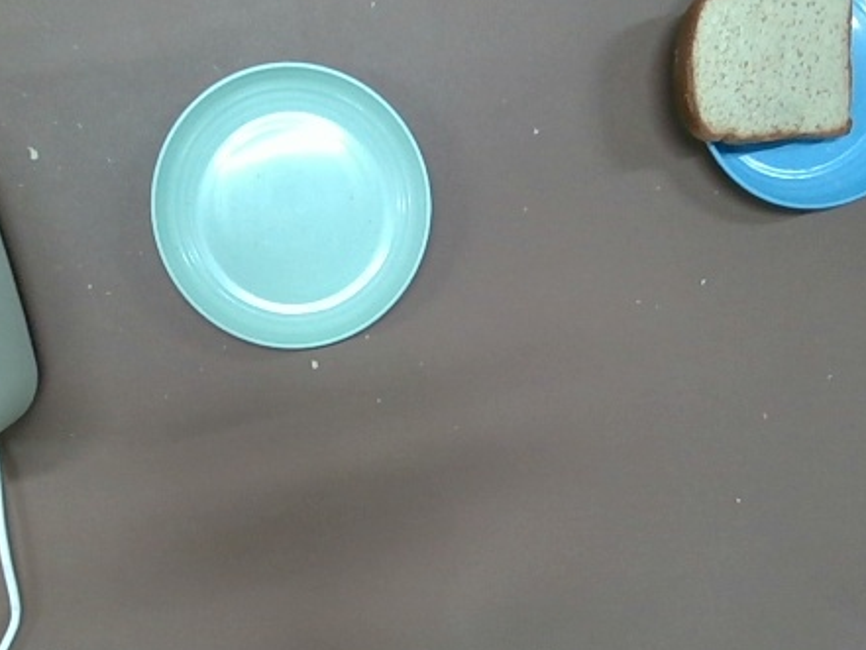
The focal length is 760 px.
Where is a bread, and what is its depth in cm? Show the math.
Position in the image: (770, 61)
Opposite edges: (674, 67), (850, 52)
Apparent size = sqrt((850 - 674)**2 + (67 - 52)**2) = 177 px
Real size ~ 12.9 cm
Distance from the camera = focal length * real size / apparent size = 760 * 12.9 / 177 = 55.4 cm
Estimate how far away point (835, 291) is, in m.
0.609
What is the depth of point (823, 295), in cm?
60.9
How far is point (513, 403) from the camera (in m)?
0.611
